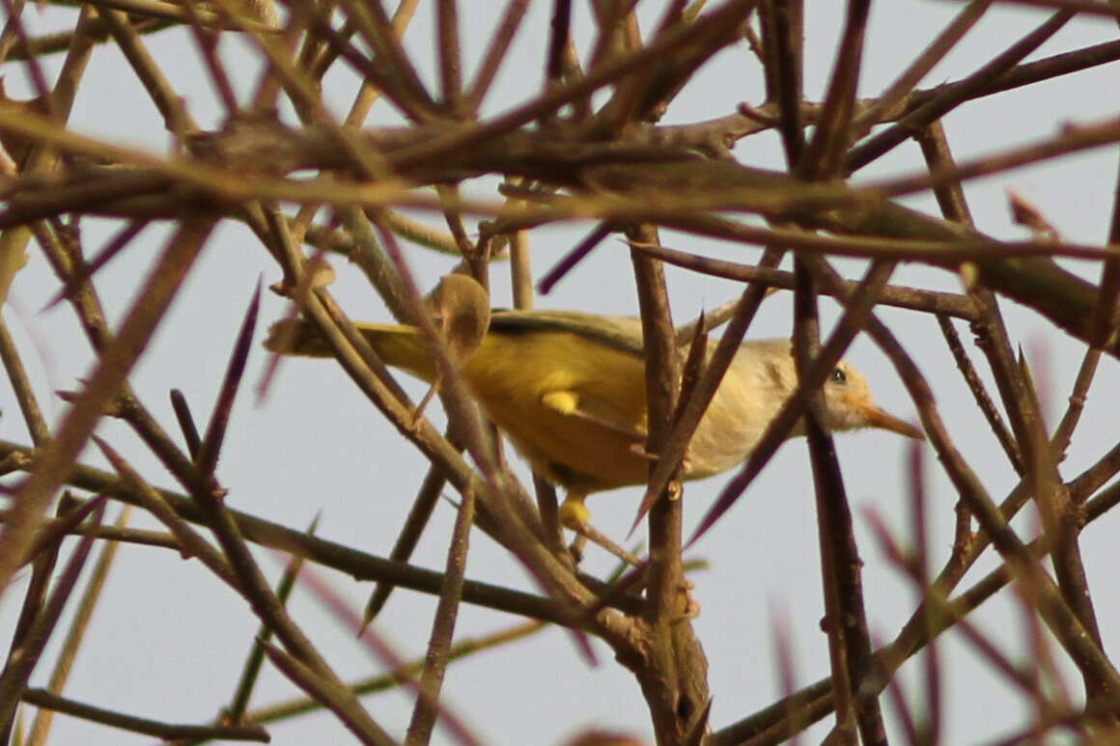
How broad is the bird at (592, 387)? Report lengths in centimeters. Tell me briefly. About 4.1 cm, judging by the image.
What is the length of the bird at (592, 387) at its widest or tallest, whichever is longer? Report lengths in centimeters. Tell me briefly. Probably 13.0 cm.
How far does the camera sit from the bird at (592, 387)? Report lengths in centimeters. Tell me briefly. Roughly 47.0 cm from the viewpoint.
